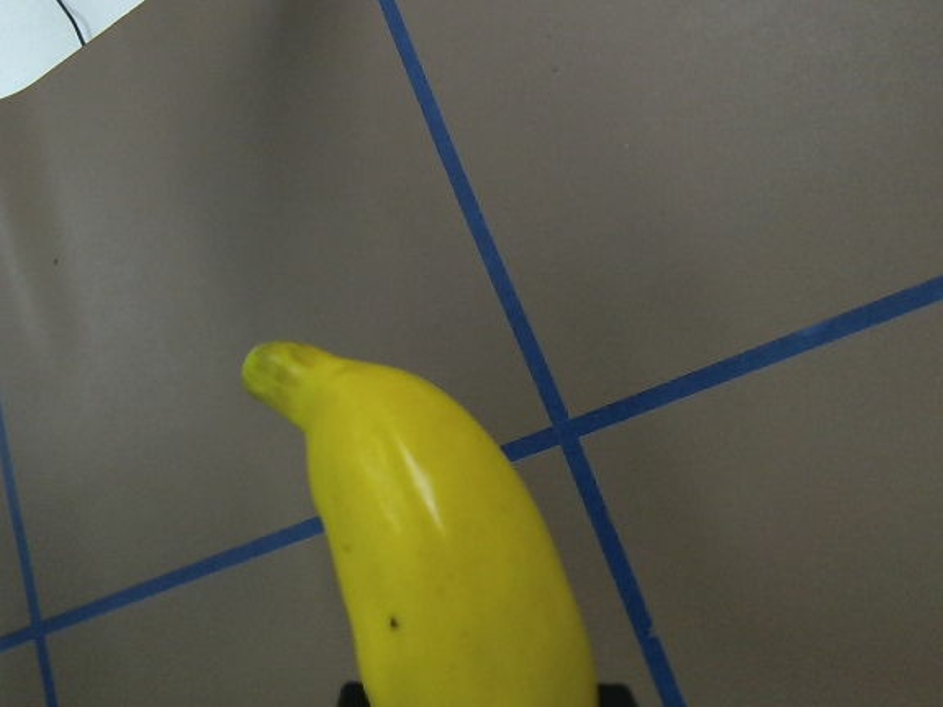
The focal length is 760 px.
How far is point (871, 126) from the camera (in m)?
0.351
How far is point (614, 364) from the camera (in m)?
0.385
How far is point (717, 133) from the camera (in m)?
0.379
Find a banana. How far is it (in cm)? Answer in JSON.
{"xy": [454, 585], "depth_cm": 12.4}
